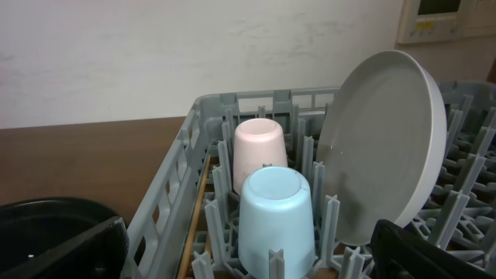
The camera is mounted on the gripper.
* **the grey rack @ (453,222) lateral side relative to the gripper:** Right.
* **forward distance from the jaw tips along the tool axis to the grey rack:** 111 mm.
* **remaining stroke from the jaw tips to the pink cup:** 189 mm.
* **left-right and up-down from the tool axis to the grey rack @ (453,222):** Right 196 mm, then down 98 mm.
